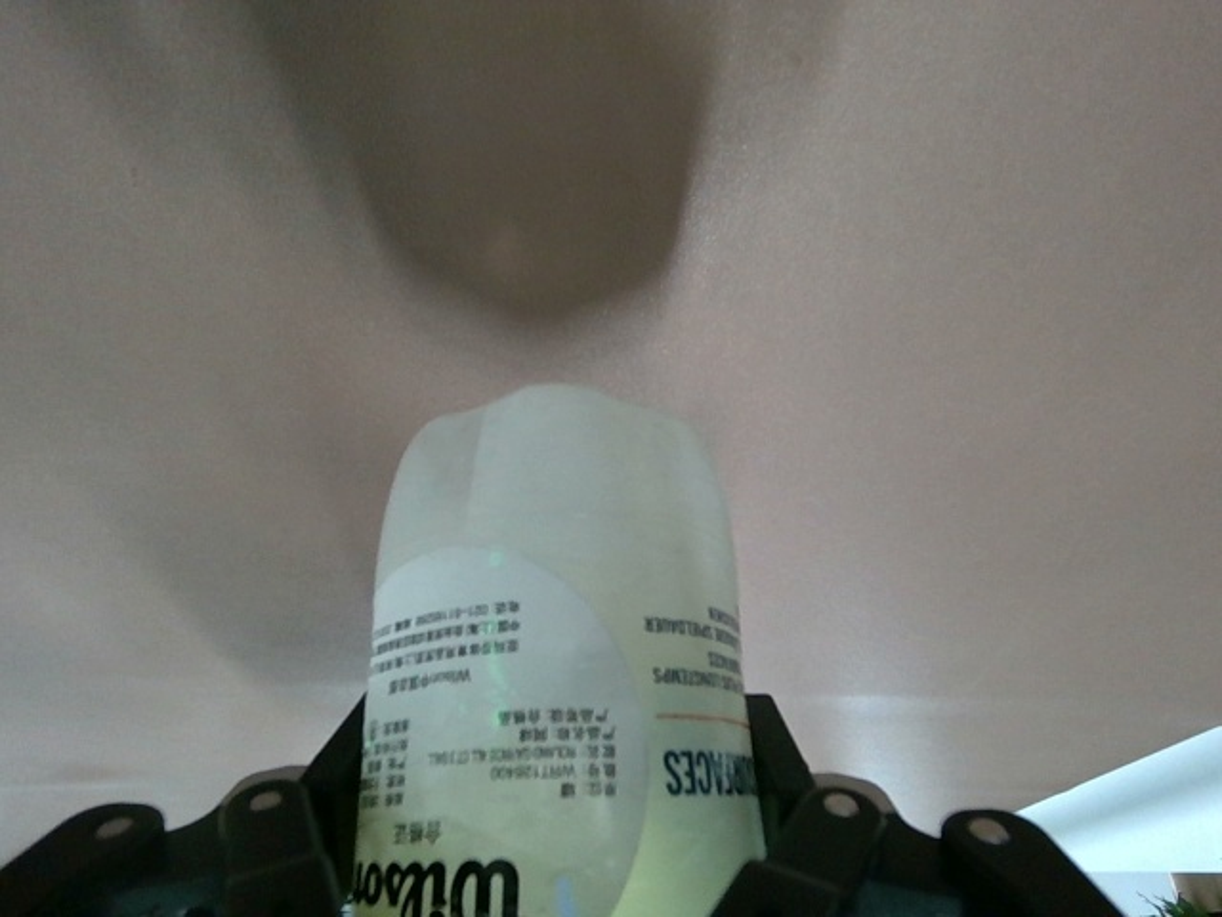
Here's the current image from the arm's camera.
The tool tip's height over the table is 10 cm.
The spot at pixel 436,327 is 0 cm above the table.
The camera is 15 cm above the table.
